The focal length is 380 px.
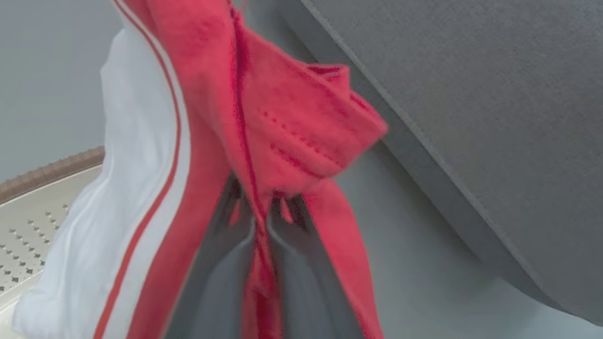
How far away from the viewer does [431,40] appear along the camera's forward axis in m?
0.335

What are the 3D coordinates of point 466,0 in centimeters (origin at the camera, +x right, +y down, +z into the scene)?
(12.9, -13.2, 29.8)

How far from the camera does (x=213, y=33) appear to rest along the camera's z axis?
8.7 cm

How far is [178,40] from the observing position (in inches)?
3.46

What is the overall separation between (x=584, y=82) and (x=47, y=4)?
571 millimetres

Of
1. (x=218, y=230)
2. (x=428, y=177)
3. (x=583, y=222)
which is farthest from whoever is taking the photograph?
(x=428, y=177)

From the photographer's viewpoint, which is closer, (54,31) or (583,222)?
(583,222)

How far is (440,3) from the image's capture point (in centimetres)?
31.4

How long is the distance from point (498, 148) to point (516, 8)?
0.116m

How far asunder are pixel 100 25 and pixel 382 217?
438mm

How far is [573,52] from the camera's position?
267 millimetres

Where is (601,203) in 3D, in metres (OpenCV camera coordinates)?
(0.224, 0.025, 0.296)

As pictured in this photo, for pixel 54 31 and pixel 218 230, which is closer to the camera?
pixel 218 230

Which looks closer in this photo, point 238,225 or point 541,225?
point 238,225

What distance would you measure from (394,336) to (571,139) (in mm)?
267

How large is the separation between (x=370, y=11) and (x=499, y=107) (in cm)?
14.8

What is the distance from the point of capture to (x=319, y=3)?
41.0 centimetres

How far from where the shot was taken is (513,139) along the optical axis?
32.4cm

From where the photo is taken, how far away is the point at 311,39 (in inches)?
18.57

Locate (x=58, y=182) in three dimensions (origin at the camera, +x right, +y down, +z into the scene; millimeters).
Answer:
(-165, 9, 245)

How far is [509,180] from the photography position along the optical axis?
344 millimetres

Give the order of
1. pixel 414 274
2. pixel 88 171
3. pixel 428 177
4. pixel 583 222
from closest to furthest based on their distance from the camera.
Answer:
pixel 88 171 < pixel 583 222 < pixel 428 177 < pixel 414 274

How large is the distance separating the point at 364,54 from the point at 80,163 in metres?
0.289
